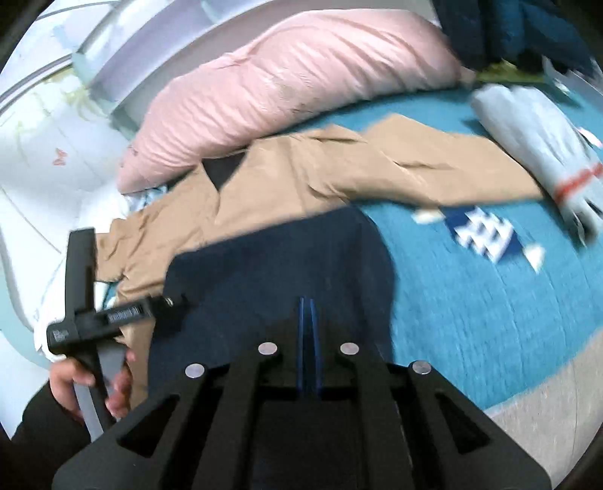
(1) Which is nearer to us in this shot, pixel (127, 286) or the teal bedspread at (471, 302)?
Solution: The teal bedspread at (471, 302)
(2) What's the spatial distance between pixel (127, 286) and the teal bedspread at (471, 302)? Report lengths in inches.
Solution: 21.1in
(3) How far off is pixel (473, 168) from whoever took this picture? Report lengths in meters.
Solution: 0.227m
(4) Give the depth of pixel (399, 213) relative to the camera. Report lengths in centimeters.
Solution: 25.9cm
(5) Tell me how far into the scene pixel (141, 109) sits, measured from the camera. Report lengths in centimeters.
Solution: 86.1cm
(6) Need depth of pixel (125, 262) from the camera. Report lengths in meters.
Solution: 0.401m
